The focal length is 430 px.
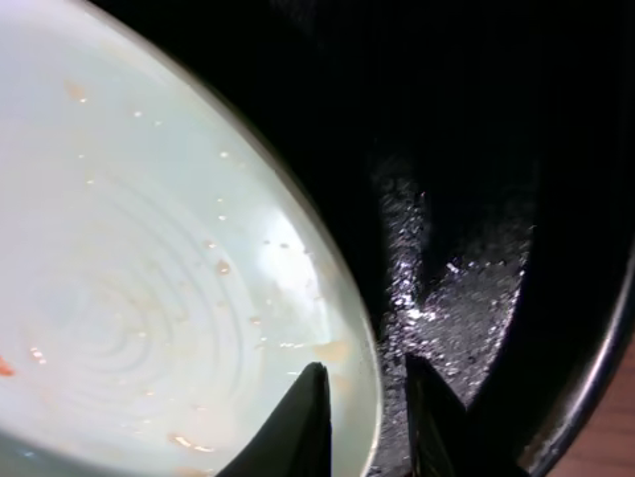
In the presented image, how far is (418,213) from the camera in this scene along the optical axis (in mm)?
97

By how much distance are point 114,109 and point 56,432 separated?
0.438 ft

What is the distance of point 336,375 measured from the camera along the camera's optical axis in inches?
4.87

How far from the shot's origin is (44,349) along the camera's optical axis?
0.152m

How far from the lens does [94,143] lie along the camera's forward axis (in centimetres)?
11.1

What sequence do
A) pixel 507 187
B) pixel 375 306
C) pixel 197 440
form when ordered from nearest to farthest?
pixel 507 187 < pixel 375 306 < pixel 197 440

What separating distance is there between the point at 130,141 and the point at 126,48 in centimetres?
2.1

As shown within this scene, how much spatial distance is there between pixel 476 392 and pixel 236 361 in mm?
71

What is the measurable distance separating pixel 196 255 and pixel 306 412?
5.9cm

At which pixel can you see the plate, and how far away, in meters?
[134, 265], 0.125 meters

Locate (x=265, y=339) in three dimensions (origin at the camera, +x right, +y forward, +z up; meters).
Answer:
(-0.015, 0.126, -0.029)

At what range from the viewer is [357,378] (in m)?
0.123

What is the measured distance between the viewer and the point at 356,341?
11.7 centimetres

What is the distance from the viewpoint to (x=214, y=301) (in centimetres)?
12.4

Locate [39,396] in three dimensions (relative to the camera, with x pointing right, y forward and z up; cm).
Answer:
(-10.1, 16.5, -5.8)

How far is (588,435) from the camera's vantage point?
0.389 feet

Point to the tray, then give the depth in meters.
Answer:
(533, 200), 0.089 meters

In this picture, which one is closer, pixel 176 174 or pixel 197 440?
pixel 176 174

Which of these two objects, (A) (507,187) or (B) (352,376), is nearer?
(A) (507,187)
